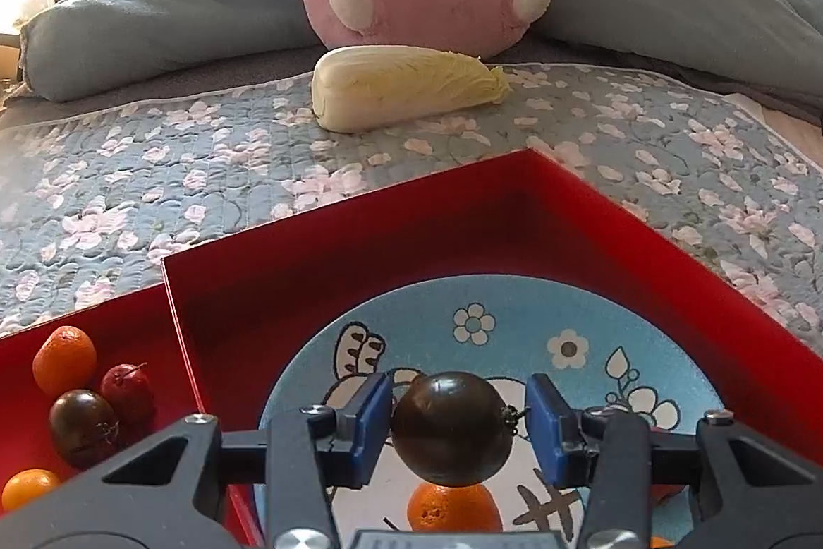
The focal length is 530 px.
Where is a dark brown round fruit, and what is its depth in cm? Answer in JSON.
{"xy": [450, 429], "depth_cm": 13.2}
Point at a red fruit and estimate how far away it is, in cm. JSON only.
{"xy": [126, 390], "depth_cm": 21.2}
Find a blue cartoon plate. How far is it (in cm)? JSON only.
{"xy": [643, 364], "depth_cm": 24.8}
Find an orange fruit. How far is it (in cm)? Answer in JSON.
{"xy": [453, 509], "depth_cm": 16.6}
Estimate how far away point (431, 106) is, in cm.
49.9
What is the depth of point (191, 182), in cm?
40.7
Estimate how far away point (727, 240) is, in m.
0.382
